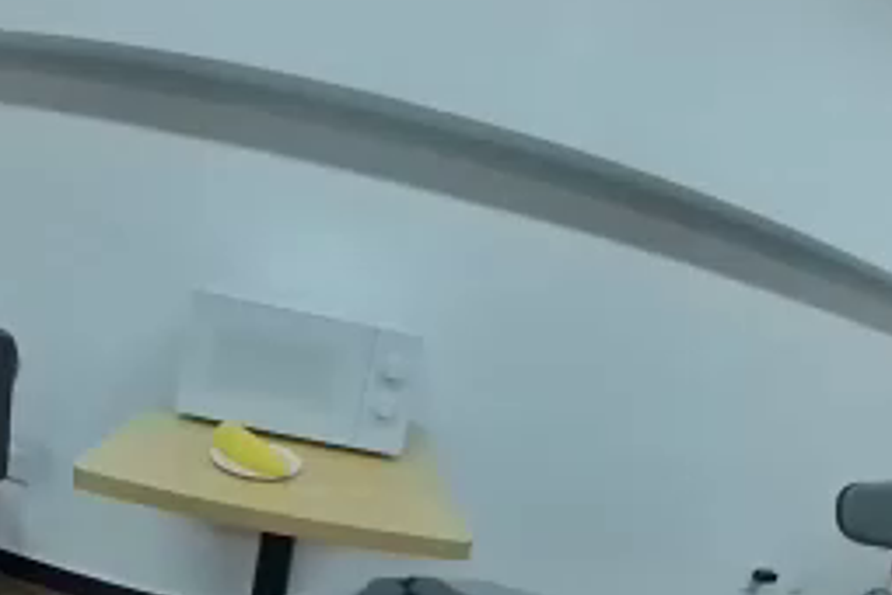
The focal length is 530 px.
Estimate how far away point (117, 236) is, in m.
1.250
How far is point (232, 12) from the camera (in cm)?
106.0
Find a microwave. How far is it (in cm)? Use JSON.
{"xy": [278, 369], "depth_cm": 98.7}
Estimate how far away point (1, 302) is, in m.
1.249
